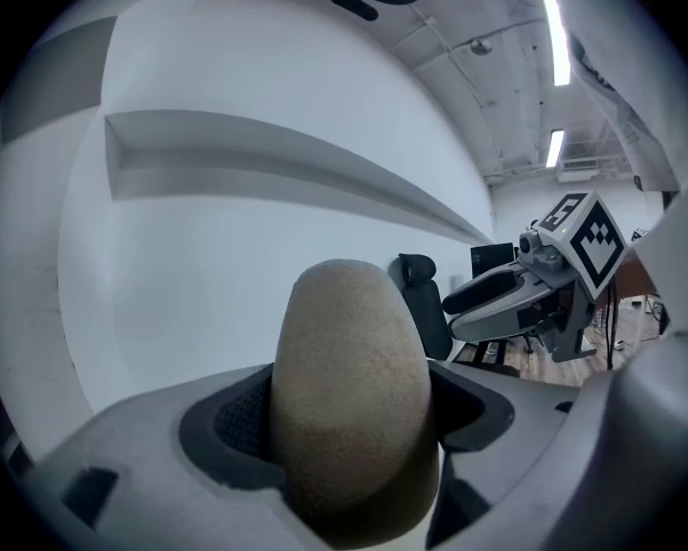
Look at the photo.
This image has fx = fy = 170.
How far is the spot at pixel (226, 289) from where the picture was taken? Measure in mm. -> 440 mm.
camera distance: the spot at pixel (480, 234) less than the spot at pixel (281, 305)? Answer yes or no. -> No.
Which has the lower depth value, the spot at pixel (428, 137) or the spot at pixel (408, 256)? -> The spot at pixel (408, 256).
